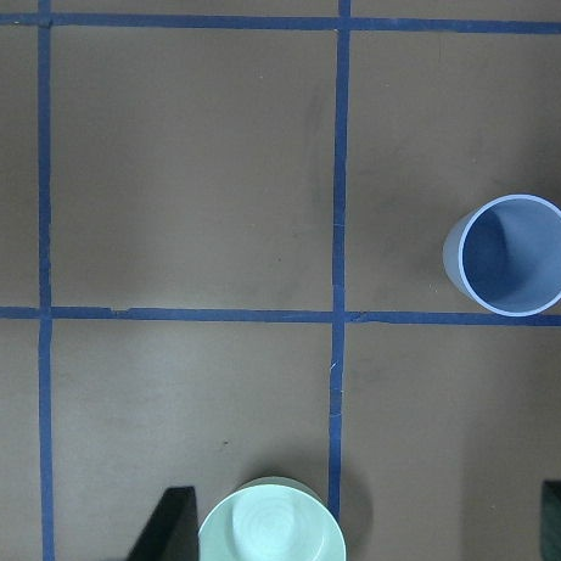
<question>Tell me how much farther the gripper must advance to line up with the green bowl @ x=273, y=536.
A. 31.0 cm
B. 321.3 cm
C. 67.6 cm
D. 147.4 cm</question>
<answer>A</answer>
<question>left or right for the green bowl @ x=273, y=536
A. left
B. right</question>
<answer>A</answer>
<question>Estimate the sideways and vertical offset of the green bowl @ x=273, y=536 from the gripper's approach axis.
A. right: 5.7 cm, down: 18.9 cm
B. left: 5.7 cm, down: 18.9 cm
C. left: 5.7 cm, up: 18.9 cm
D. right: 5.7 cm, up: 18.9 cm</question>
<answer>B</answer>
